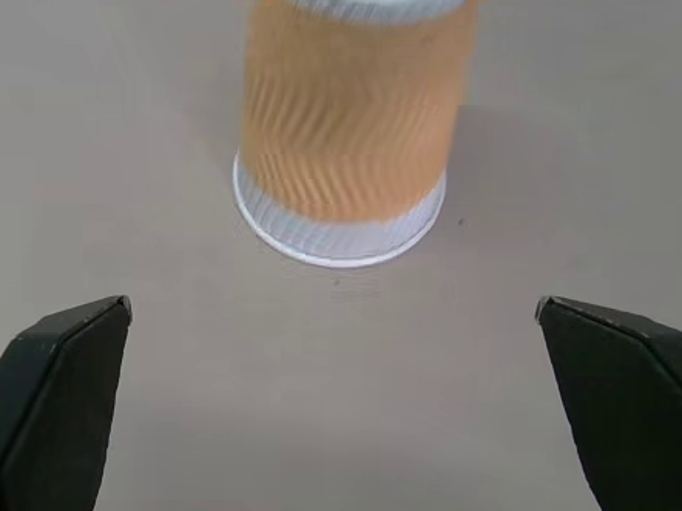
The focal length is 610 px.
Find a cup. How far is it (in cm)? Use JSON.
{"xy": [361, 39], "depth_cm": 14.1}
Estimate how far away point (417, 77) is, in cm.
15.0
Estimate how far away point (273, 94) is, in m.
0.164
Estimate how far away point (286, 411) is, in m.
0.166
